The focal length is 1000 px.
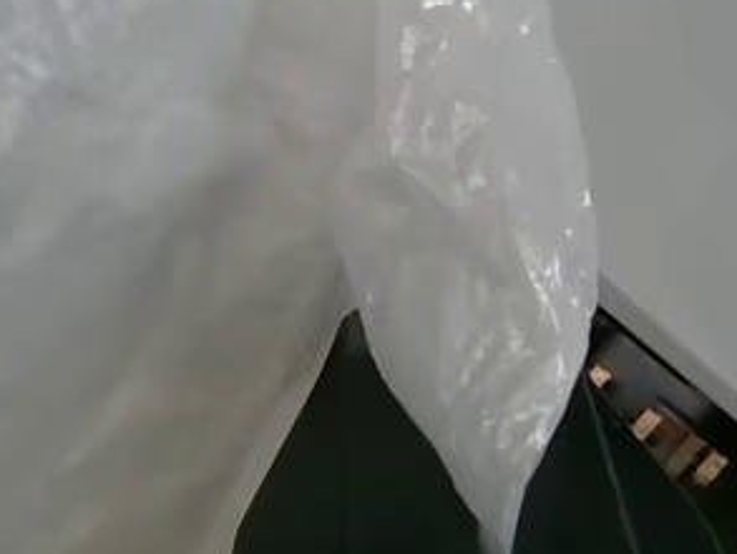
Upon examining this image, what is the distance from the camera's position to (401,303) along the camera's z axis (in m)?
0.069

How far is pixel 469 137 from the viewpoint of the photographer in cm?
7.3

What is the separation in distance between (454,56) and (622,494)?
36 millimetres

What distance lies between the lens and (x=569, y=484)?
0.063 meters

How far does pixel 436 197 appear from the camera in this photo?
0.232 ft

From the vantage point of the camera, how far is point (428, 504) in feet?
0.206

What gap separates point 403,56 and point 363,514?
1.43 inches

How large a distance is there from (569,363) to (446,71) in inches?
1.01

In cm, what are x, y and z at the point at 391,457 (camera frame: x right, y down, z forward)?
(0.1, 1.2, 6.4)

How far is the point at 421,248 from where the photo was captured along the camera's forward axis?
0.229 ft

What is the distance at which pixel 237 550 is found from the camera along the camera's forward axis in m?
0.062

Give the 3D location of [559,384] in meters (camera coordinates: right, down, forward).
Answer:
(0.012, 0.007, 0.064)

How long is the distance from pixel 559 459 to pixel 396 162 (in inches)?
0.95

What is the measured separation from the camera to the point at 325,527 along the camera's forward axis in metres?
0.061

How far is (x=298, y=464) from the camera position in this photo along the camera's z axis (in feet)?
0.213

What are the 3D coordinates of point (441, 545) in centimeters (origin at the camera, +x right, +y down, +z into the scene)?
(0.4, 1.6, 6.1)
